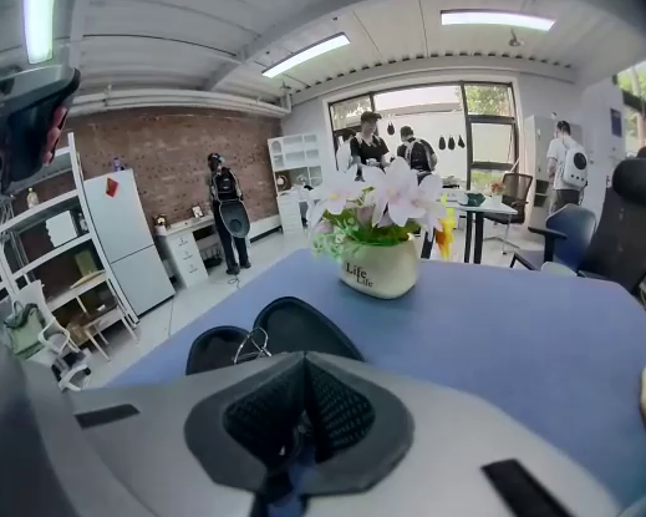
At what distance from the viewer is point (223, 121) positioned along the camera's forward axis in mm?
2745

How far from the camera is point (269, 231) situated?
4218 mm

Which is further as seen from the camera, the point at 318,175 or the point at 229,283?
the point at 318,175

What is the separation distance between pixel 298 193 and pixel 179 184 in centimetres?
213.3

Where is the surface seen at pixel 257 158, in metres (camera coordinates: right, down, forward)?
(-1.360, -2.114, 3.583)

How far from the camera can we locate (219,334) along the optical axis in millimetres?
198

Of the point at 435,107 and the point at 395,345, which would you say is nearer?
the point at 395,345

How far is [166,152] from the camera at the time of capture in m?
2.046

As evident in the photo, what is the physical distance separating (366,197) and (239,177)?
3.801 m

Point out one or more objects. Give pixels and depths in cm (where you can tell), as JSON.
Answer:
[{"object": "case", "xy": [288, 324], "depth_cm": 21.7}, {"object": "glasses", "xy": [250, 346]}]

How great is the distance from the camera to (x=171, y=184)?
222.3cm

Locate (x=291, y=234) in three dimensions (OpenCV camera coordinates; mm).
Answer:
(-645, -496, 3874)

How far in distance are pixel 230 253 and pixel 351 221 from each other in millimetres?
2405

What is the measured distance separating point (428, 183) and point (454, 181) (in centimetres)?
145.9

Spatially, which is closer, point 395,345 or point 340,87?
point 395,345

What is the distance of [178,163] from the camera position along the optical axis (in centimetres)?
225.5

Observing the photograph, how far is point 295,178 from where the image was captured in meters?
4.054

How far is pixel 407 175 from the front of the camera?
0.656 feet
